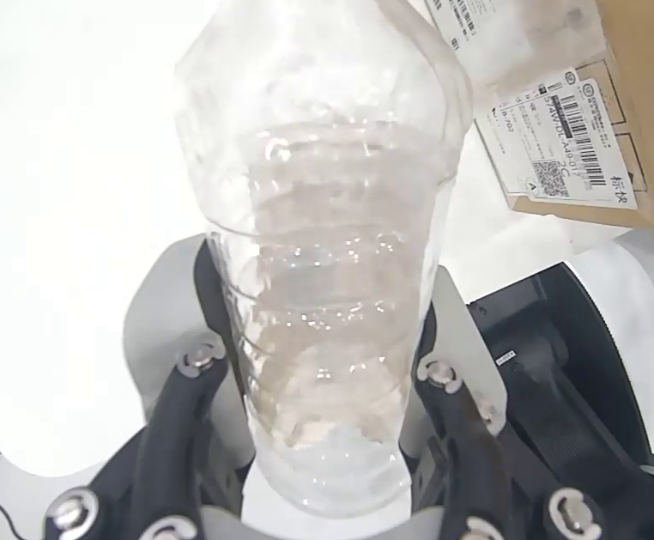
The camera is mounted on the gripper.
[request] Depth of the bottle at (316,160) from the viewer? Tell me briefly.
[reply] The bottle at (316,160) lies at roughly 78 mm from the camera.
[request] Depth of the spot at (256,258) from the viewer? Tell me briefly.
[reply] The spot at (256,258) lies at roughly 90 mm from the camera.
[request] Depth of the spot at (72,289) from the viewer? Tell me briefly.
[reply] The spot at (72,289) lies at roughly 341 mm from the camera.
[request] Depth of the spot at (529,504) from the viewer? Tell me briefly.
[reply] The spot at (529,504) lies at roughly 71 mm from the camera.
